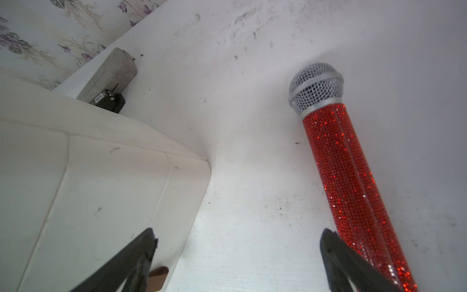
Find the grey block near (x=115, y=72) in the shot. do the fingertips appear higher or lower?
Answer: Lower
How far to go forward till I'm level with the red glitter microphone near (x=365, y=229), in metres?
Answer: 0.024 m
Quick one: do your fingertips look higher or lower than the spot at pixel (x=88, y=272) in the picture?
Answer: Higher
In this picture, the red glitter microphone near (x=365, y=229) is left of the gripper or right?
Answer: Right
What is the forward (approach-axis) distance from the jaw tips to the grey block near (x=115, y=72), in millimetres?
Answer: 291 mm
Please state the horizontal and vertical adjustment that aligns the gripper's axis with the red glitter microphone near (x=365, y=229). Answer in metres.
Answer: Right by 0.100 m, down by 0.023 m
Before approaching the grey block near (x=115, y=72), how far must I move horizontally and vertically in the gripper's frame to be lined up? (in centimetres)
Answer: Left by 24.3 cm, up by 6.3 cm
